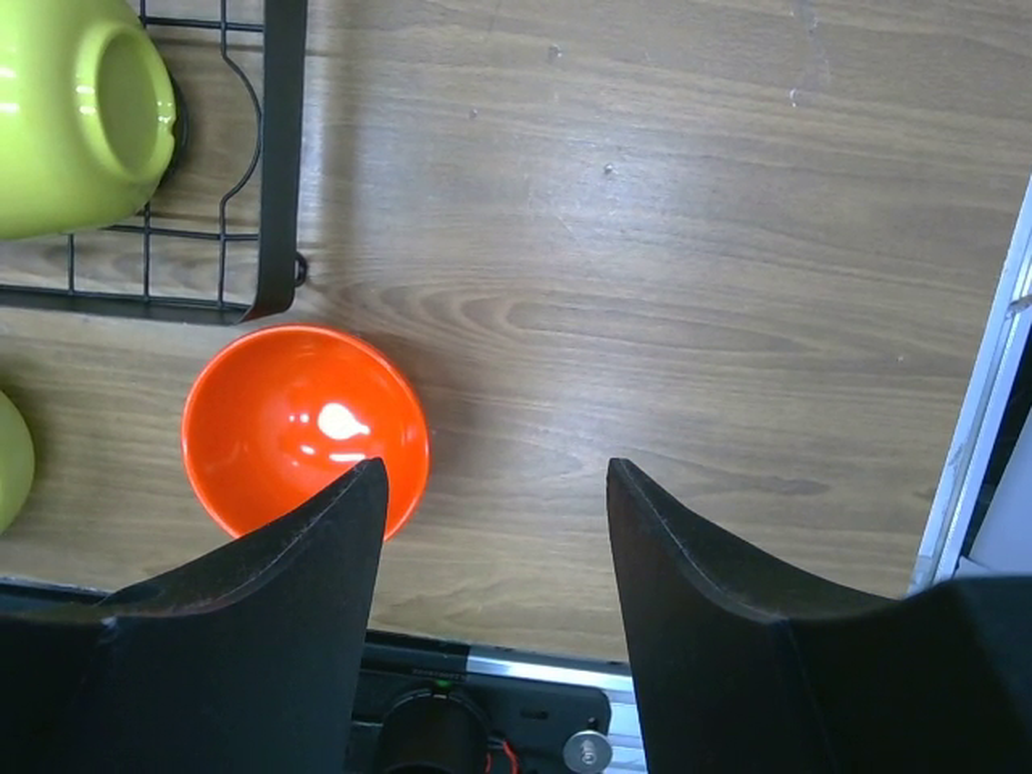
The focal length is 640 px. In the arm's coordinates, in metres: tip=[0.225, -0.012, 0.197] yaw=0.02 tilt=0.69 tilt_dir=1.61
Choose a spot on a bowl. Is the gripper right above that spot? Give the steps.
Bowl: pixel (295, 403)
Where the gripper would land: (513, 365)
Error right in the image ≈ -0.107 m
Error up in the image ≈ -0.015 m
Image right, in the arm's axes = (cos(yaw), sin(yaw)) = (cos(0.02), sin(0.02)) = (1.000, 0.020)
Image up, in the arm's axes = (-sin(yaw), cos(yaw)) = (-0.020, 1.000)
Move = error right × image right + error up × image up = -0.107 × (1.000, 0.020) + (-0.015) × (-0.020, 1.000) = (-0.107, -0.017) m
Goal = tip + move = (0.225, -0.012) + (-0.107, -0.017) = (0.118, -0.029) m
Distance to move = √((-0.107)² + (-0.017)²) = 0.108 m
Lined up (within 0.02 m)? 0.108 ≥ 0.02, so no
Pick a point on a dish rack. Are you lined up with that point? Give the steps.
Dish rack: pixel (281, 273)
Where the gripper would land: (513, 365)
Error right in the image ≈ -0.101 m
Error up in the image ≈ 0.048 m
Image right, in the arm's axes = (cos(yaw), sin(yaw)) = (cos(0.02), sin(0.02)) = (1.000, 0.020)
Image up, in the arm's axes = (-sin(yaw), cos(yaw)) = (-0.020, 1.000)
Move = error right × image right + error up × image up = -0.101 × (1.000, 0.020) + 0.048 × (-0.020, 1.000) = (-0.102, 0.046) m
Goal = tip + move = (0.225, -0.012) + (-0.102, 0.046) = (0.123, 0.034) m
Distance to move = √((-0.102)² + 0.046²) = 0.112 m
Lined up (within 0.02 m)? 0.112 ≥ 0.02, so no
